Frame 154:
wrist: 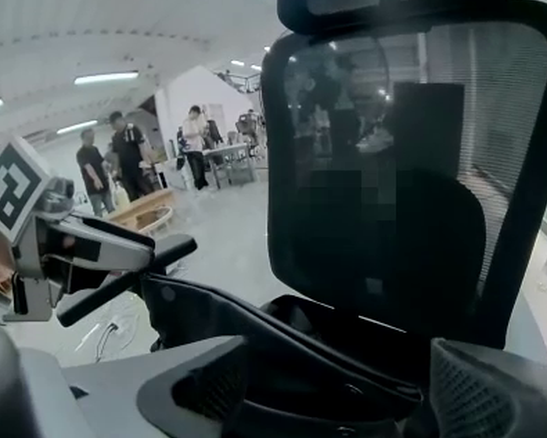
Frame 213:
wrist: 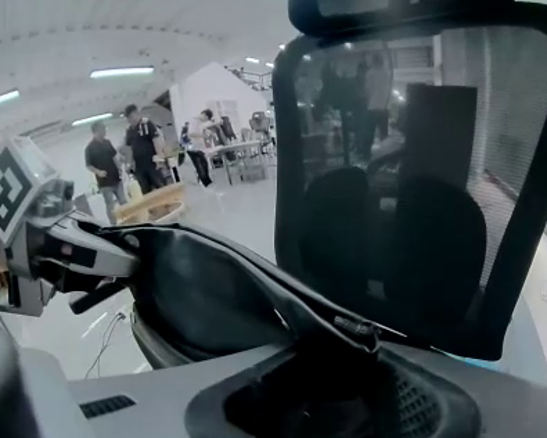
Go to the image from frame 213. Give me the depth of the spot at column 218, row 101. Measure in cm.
506
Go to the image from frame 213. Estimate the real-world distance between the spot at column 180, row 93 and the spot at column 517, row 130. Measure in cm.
672
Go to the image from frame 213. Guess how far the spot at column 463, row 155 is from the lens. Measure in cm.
19
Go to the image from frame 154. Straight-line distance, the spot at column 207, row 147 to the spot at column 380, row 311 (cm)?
540
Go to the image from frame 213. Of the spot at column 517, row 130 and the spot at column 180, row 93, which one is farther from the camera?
spot at column 180, row 93
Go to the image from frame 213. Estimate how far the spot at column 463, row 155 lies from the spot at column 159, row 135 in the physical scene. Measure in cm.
395
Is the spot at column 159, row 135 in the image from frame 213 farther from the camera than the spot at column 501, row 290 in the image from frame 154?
Yes
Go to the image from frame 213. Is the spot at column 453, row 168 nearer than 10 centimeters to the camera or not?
No
